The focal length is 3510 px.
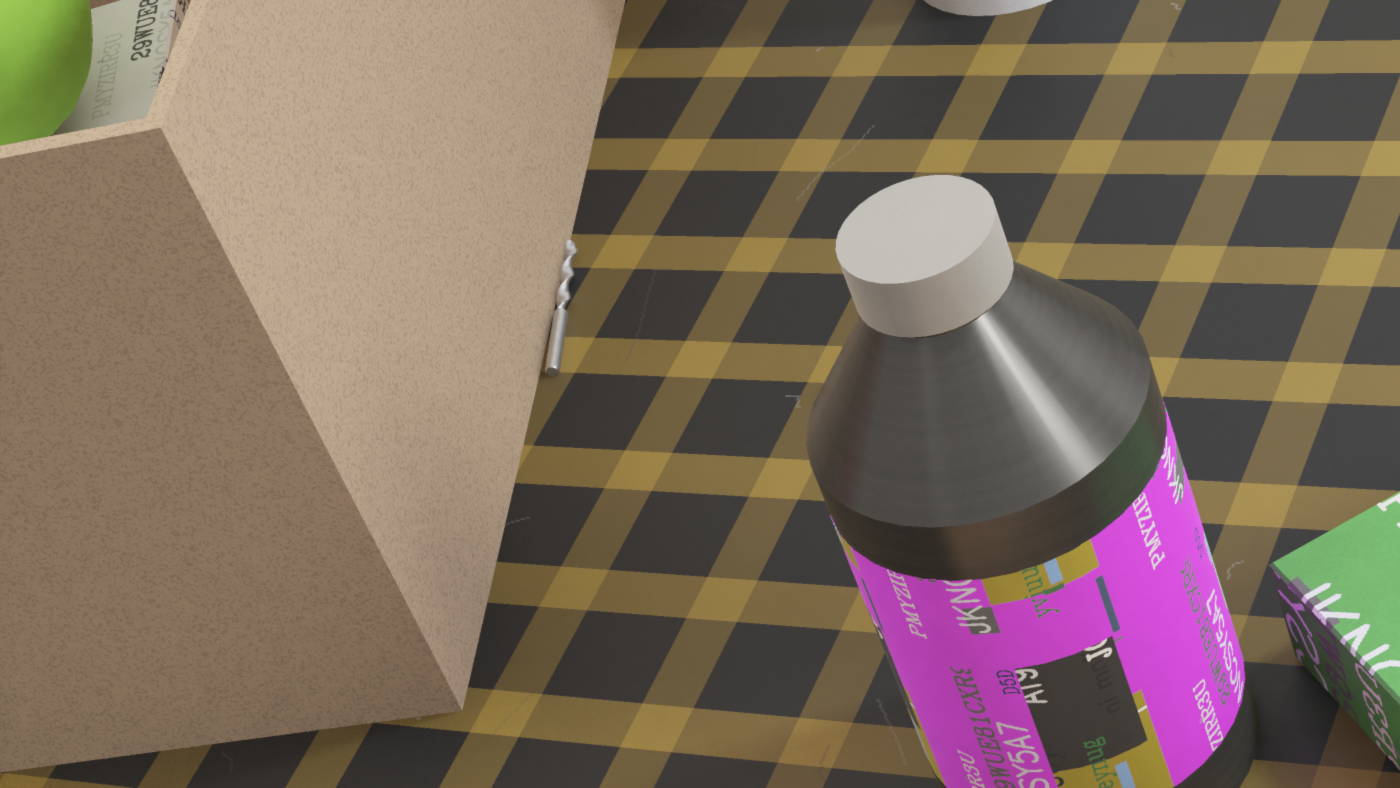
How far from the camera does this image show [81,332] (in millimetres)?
727

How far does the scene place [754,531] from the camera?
2.644 ft

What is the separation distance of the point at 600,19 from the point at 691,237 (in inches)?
3.80

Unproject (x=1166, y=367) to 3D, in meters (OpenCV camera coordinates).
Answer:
(0.107, -0.006, 0.804)

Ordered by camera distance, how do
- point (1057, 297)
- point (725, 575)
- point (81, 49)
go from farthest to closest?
1. point (81, 49)
2. point (725, 575)
3. point (1057, 297)

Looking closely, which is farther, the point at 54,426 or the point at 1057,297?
the point at 54,426

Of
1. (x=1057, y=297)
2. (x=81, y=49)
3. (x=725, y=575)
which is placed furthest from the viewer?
(x=81, y=49)

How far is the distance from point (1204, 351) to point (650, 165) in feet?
0.607

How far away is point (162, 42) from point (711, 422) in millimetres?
176

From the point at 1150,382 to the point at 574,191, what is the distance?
0.299m

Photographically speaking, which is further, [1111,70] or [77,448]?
[1111,70]

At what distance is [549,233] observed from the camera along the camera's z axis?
898mm

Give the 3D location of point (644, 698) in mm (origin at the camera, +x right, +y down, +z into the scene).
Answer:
(-12, 67, 776)

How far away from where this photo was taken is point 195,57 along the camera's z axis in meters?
0.708

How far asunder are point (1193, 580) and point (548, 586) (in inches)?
7.55

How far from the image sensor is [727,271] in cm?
88.2

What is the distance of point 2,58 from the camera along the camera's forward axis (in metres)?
0.832

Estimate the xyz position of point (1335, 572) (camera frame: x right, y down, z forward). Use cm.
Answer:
(12.6, 3.6, 69.9)

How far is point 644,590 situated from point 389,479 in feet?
0.226

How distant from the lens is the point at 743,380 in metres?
0.848

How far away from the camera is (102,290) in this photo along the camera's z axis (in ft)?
2.356

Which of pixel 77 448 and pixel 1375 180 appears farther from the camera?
pixel 1375 180

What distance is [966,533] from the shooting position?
640 mm
